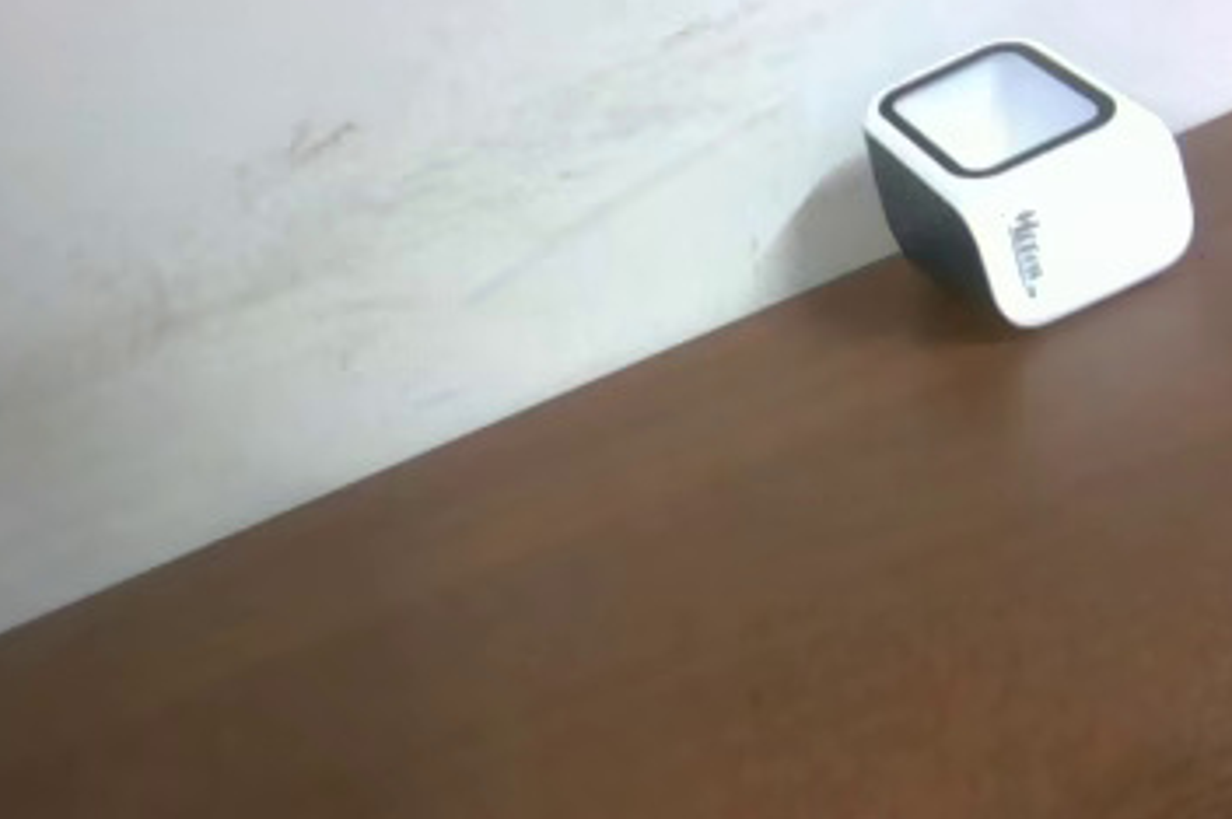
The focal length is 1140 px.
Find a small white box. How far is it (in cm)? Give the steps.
Location: (1023, 162)
Opposite edges: (898, 235), (1161, 120)
Span in the image = √((1161 − 898)² + (235 − 120)²) = 287 px
Real span ≈ 11.9 cm
Depth = focal length × real span ÷ span in the image = 1140 × 11.9 ÷ 287 = 47.3 cm
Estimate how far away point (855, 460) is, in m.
0.46
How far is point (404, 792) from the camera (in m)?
0.40
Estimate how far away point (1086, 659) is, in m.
0.32
